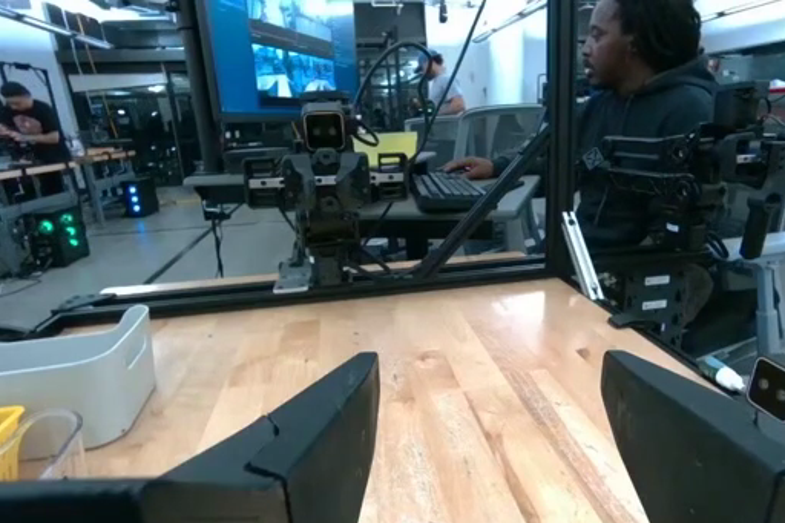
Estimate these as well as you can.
**Question:** The white bin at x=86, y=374 — how far ahead of the fingertips along the approach axis? (Unit: inches) Tell me briefly.
**Answer:** About 9.6 in.

**Question:** For alignment with the white bin, how should the TCP move sideways and vertically in the tool frame? (Unit: inches) Reply in plain English.
**Answer:** Needs 11.6 in to the left and 5.8 in down to point at the white bin.

